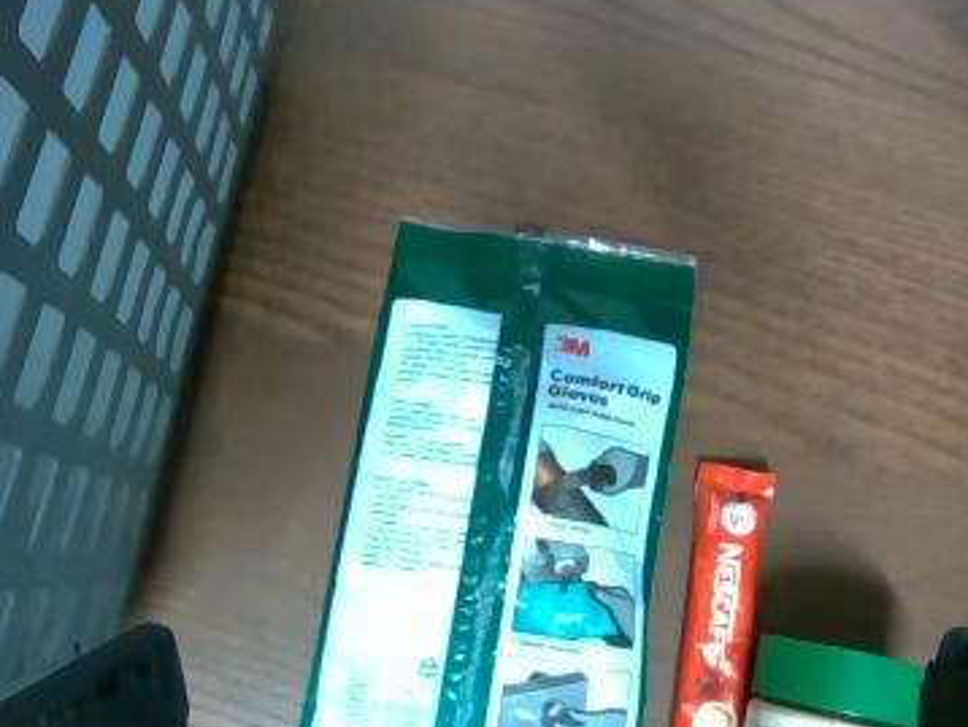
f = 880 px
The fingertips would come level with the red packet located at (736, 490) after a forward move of 25 cm.
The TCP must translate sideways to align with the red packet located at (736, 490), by 8 cm to the right.
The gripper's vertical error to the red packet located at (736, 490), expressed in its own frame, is 14 cm down.
